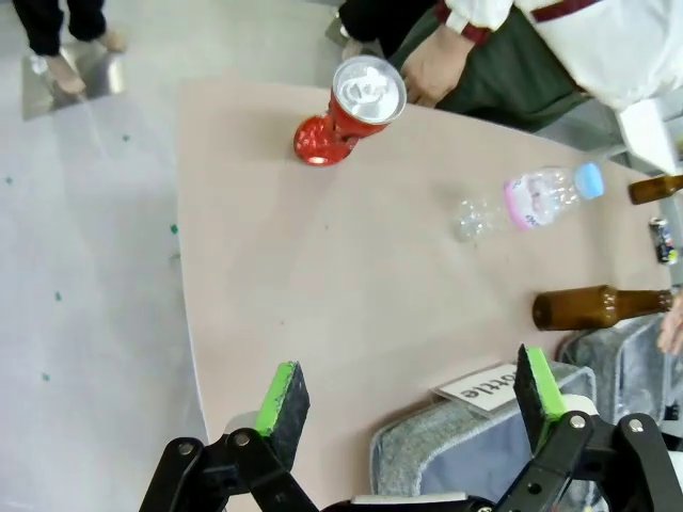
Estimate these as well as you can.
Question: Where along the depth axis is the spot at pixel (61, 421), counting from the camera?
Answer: 82 cm

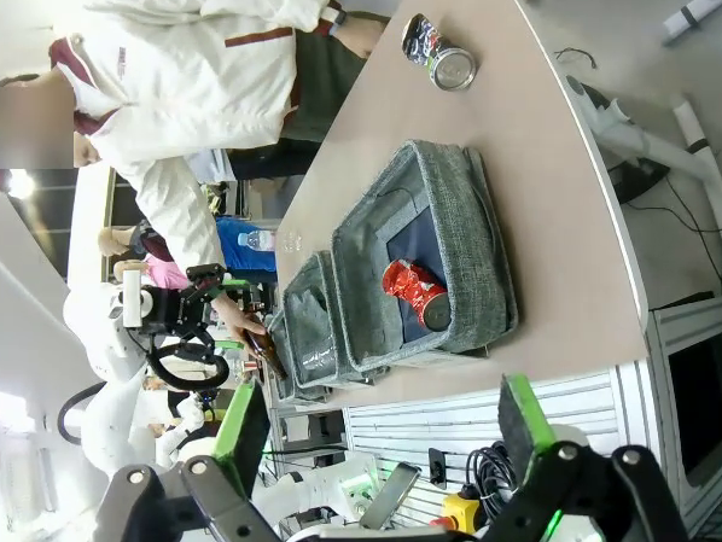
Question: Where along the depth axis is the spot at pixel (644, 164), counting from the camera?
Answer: 104 cm

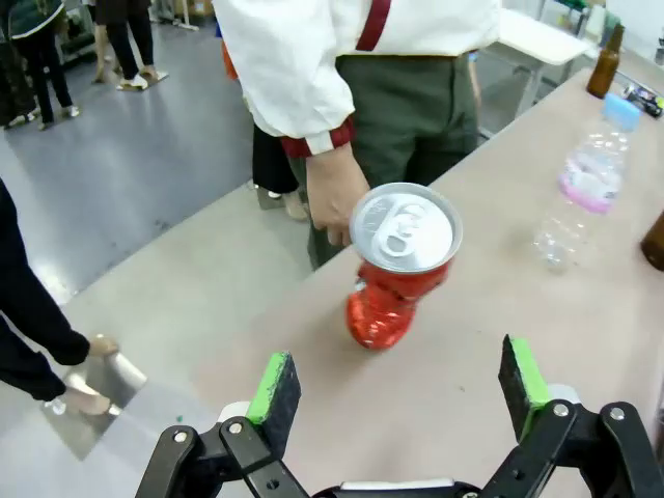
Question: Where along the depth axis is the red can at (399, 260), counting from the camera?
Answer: 17 cm

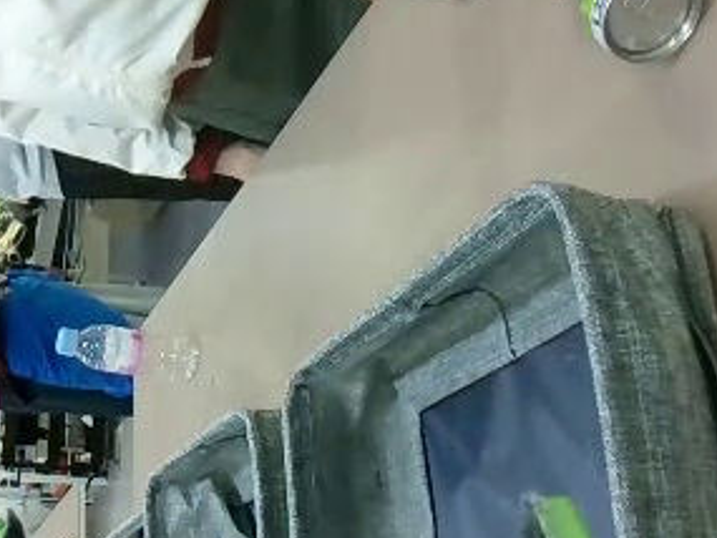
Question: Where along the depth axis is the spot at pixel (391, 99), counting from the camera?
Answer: 69 cm

